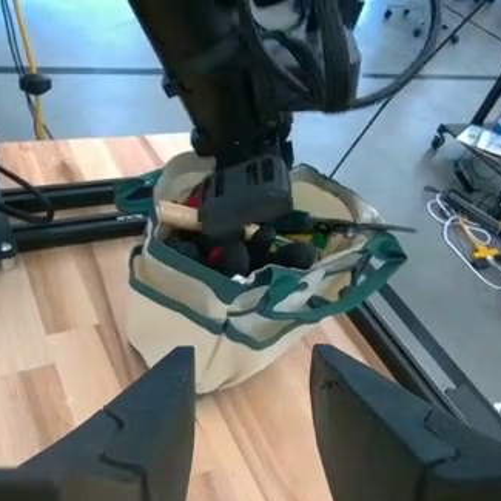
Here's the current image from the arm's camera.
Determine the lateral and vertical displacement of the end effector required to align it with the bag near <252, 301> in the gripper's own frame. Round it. 2 cm to the right / 7 cm down
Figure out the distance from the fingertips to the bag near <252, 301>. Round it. 21 cm
